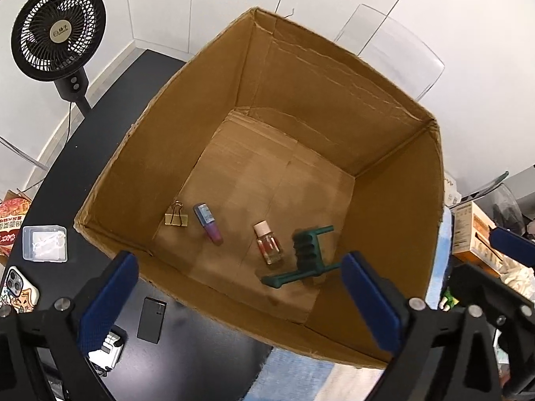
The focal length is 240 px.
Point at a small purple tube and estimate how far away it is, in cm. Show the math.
Position in the image: (202, 212)
Edges: (198, 204), (220, 244)
Size in the image = sqrt((220 - 198)^2 + (244 - 204)^2) = 46 px
True size: about 6.4 cm
Depth = focal length * true size / size in the image = 240 * 6.4 / 46 = 33.4 cm
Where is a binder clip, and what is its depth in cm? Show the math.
Position in the image: (175, 218)
Edges: (175, 225), (177, 200)
Size in the image = sqrt((177 - 175)^2 + (225 - 200)^2) = 25 px
True size: about 3.7 cm
Depth = focal length * true size / size in the image = 240 * 3.7 / 25 = 35.5 cm
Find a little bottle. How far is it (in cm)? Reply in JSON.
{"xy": [270, 248], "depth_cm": 33.4}
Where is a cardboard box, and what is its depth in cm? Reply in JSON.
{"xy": [276, 127], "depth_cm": 41.6}
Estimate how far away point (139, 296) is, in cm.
30.6
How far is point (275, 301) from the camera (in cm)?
32.2
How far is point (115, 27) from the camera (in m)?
1.078
